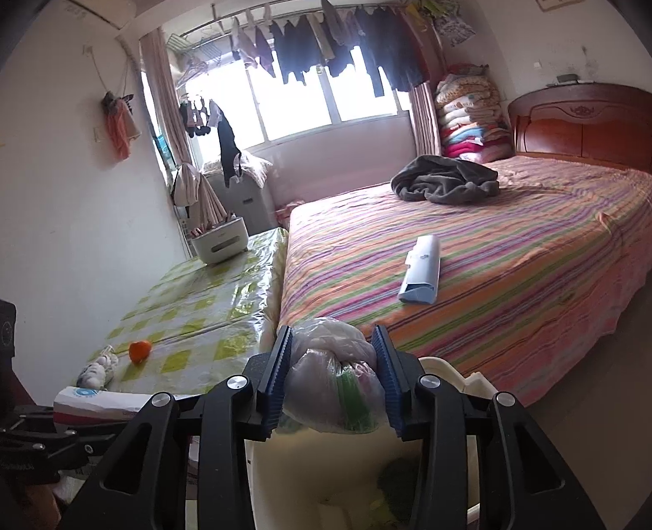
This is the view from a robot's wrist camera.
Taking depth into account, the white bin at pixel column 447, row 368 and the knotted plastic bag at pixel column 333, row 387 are 7 inches apart.
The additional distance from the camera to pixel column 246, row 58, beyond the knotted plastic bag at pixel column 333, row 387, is 64 inches.
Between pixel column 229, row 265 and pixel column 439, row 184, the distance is 30 inches.
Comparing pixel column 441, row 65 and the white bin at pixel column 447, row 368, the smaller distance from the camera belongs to the white bin at pixel column 447, row 368.
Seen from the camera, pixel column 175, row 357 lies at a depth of 15 inches.
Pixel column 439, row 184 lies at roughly 32 inches from the camera.
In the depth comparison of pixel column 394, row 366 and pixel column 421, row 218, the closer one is pixel column 394, row 366.
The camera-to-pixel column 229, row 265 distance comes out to 32 inches.
